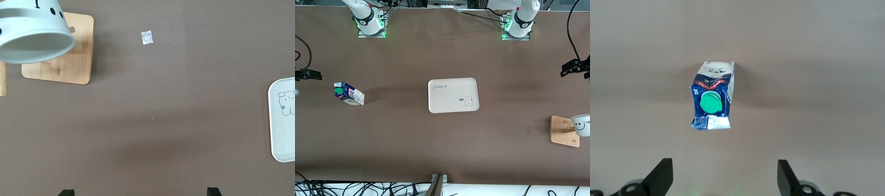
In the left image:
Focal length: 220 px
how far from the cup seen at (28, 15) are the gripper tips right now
8.5 inches
